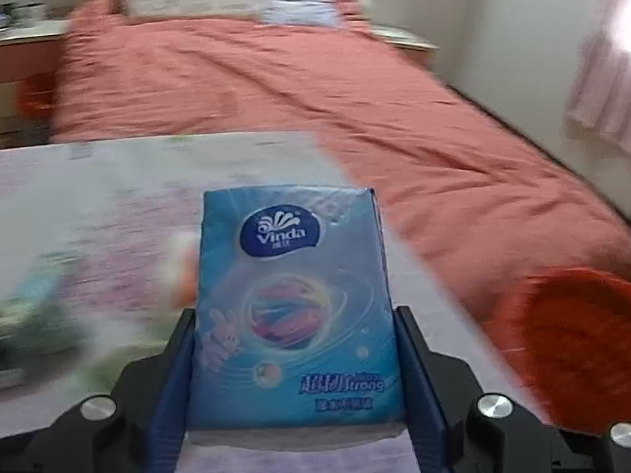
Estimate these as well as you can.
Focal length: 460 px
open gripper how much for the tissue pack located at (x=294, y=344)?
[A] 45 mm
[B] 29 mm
A
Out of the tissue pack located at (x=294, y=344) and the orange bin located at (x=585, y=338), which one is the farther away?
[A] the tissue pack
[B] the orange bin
B
